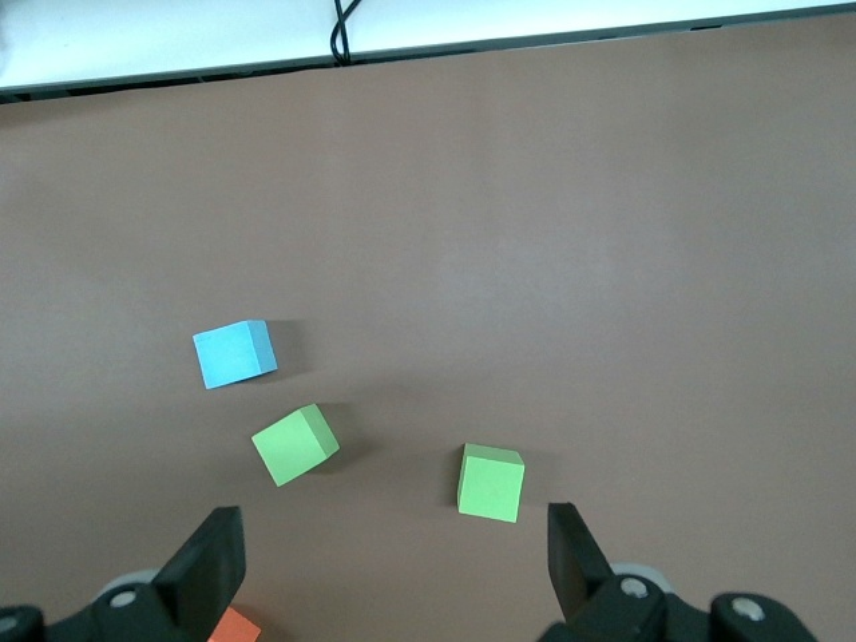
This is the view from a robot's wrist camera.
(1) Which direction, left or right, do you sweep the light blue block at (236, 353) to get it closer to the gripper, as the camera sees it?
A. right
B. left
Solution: A
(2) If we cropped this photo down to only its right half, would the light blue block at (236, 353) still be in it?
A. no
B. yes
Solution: A
